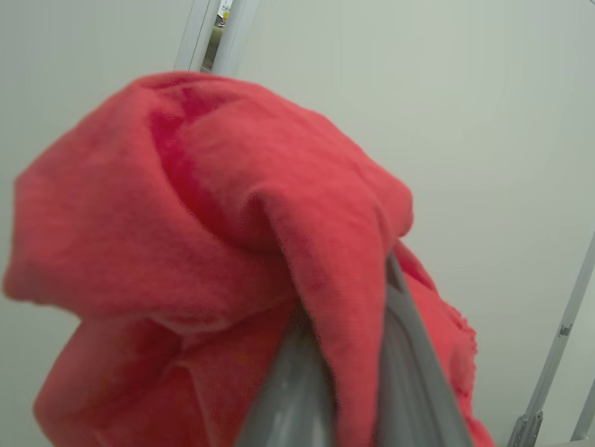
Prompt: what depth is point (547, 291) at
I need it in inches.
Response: 37.2 in

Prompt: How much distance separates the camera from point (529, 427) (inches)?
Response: 39.9 in

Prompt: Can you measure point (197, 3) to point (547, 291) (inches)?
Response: 41.0 in

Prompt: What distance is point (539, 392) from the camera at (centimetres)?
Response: 101.9 cm

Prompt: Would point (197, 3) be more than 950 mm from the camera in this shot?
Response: no

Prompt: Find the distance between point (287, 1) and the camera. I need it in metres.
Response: 0.548 m

